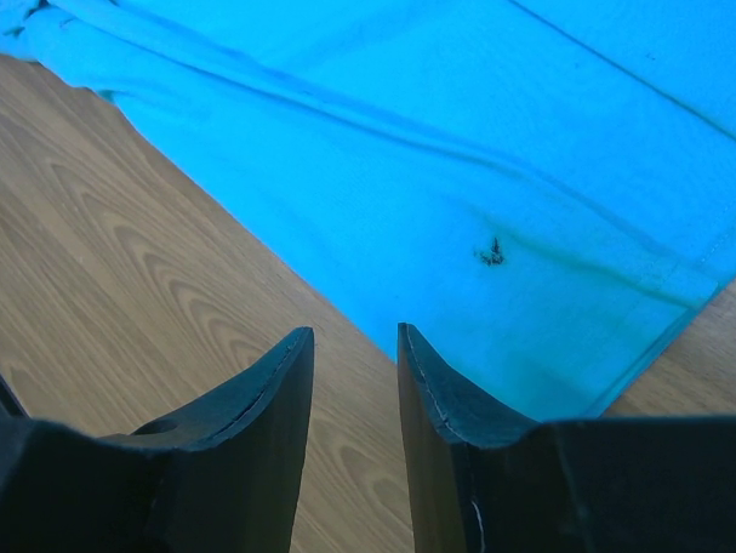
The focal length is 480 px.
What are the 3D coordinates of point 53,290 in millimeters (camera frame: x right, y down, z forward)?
(-239, 11, 363)

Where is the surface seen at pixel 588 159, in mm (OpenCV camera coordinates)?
(85, -45, 183)

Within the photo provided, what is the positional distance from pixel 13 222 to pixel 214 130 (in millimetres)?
234

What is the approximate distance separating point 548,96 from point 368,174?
8.6 centimetres

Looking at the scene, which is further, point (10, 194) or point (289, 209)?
point (10, 194)

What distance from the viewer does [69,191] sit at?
0.350 m

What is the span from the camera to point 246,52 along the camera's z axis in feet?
0.858

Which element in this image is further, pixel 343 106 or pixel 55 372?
pixel 55 372

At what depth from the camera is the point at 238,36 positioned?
264mm

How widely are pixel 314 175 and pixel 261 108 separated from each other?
5.2 centimetres

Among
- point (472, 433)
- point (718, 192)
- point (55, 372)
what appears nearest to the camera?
point (472, 433)

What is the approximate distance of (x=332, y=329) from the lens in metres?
0.243

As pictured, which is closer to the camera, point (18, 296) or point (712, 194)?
point (712, 194)

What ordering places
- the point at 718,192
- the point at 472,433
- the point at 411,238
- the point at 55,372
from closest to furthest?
the point at 472,433 → the point at 718,192 → the point at 411,238 → the point at 55,372

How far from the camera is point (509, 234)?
0.198 meters

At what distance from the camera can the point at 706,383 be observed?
16.8cm

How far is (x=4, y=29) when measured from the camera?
1.163ft

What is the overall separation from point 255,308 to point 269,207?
5.6 centimetres

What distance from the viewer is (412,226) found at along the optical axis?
21.9cm

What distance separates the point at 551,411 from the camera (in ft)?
0.632

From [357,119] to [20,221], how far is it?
31.7 cm

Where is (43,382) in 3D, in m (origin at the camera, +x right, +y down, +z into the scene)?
(-0.255, 0.083, 0.374)

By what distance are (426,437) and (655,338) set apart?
5.52 inches
